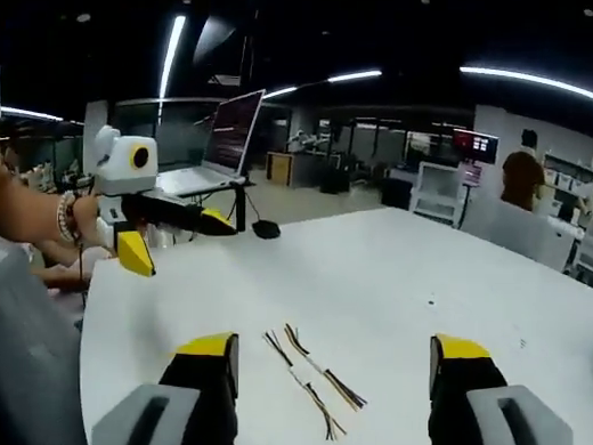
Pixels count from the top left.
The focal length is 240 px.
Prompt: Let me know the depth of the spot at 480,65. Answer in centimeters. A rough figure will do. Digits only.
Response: 223

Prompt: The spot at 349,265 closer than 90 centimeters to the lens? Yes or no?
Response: Yes

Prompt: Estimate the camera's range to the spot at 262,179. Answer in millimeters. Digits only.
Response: 5448

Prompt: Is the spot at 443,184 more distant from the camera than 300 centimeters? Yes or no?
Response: No

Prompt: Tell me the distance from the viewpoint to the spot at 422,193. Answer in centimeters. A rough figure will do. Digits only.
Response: 211

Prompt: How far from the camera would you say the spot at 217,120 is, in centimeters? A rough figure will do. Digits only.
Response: 79

